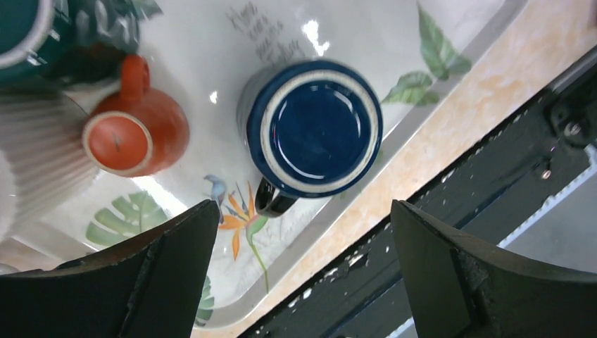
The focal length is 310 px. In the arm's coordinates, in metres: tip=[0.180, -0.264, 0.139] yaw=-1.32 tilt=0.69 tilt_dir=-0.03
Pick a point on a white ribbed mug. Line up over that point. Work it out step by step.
White ribbed mug: at (48, 170)
Spot straight below the gripper: (291, 191)
Gap right in the picture ≈ -0.131 m
Gap up in the picture ≈ 0.015 m
Picture right, in the arm's axes = (cos(yaw), sin(yaw)) = (cos(-1.32), sin(-1.32)) = (0.248, -0.969)
Picture up, in the arm's axes = (-sin(yaw), cos(yaw)) = (0.969, 0.248)
Move = gap right × picture right + gap up × picture up = -0.131 × (0.248, -0.969) + 0.015 × (0.969, 0.248) = (-0.018, 0.131) m
Target = tip + move = (0.180, -0.264) + (-0.018, 0.131) = (0.162, -0.133) m
Distance to move = √((-0.018)² + 0.131²) = 0.132 m
Lined up before moving (within 0.02 m)? 0.132 ≥ 0.02, so no
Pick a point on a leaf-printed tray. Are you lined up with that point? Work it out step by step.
Leaf-printed tray: at (411, 42)
Spot straight below the gripper: (291, 191)
Gap right in the picture ≈ 0.122 m
Gap up in the picture ≈ 0.103 m
Picture right, in the arm's axes = (cos(yaw), sin(yaw)) = (cos(-1.32), sin(-1.32)) = (0.248, -0.969)
Picture up, in the arm's axes = (-sin(yaw), cos(yaw)) = (0.969, 0.248)
Move = gap right × picture right + gap up × picture up = 0.122 × (0.248, -0.969) + 0.103 × (0.969, 0.248) = (0.130, -0.093) m
Target = tip + move = (0.180, -0.264) + (0.130, -0.093) = (0.310, -0.357) m
Distance to move = √(0.130² + (-0.093)²) = 0.160 m
Lined up (within 0.02 m)? 0.160 ≥ 0.02, so no
